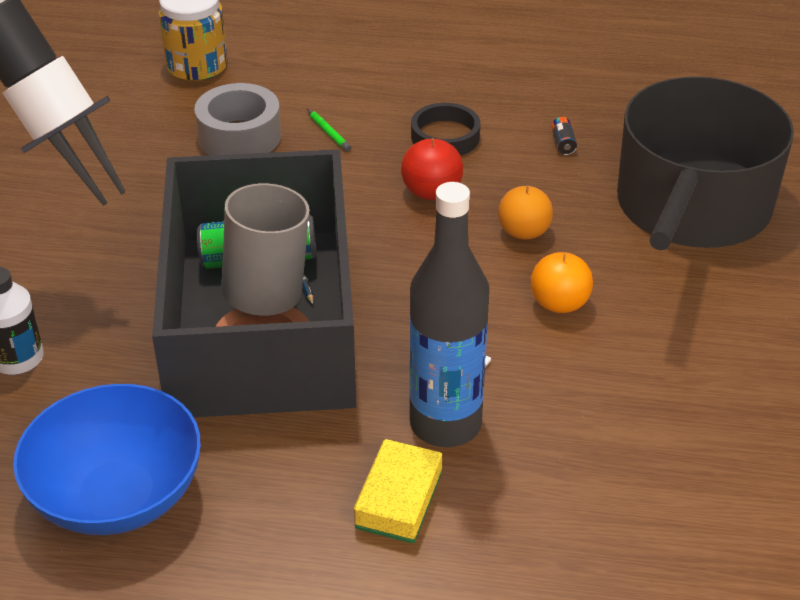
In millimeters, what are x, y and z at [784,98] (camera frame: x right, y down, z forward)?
(530, -278, 1861)

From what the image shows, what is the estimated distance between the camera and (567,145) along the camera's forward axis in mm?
1753

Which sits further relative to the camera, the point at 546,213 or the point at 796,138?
the point at 796,138

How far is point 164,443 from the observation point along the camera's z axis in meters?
1.369

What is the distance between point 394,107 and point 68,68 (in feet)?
1.792

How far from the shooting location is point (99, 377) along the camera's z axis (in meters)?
1.464

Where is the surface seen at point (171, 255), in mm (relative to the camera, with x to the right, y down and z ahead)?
(-248, -48, 1467)

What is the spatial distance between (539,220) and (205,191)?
1.296 ft

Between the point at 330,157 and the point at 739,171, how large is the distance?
470 millimetres

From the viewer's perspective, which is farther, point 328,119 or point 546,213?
point 328,119

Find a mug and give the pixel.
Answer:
(264, 256)

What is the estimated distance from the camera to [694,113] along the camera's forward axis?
1.725 m

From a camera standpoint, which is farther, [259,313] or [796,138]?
[796,138]

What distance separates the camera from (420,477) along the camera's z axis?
1.317 meters

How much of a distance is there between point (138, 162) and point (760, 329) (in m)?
0.809

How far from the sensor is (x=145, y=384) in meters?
1.456

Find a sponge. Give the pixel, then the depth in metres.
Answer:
(398, 491), 1.304 metres

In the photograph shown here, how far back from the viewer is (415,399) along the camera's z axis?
1367 mm

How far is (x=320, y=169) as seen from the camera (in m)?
1.577
